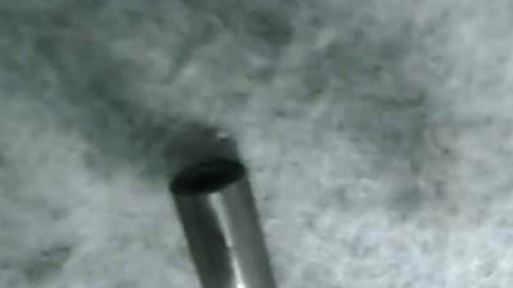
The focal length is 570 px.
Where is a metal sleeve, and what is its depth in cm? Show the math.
Position in the image: (222, 234)
Opposite edges: (190, 248), (261, 226)
Size in the image = √((261 − 190)² + (248 − 226)²) = 74 px
Physical size ≈ 1.8 cm
Distance = focal length × physical size / size in the image = 570 × 1.8 / 74 = 13.9 cm
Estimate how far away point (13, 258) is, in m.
0.15
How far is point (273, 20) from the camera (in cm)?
11.6
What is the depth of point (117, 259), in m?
0.15
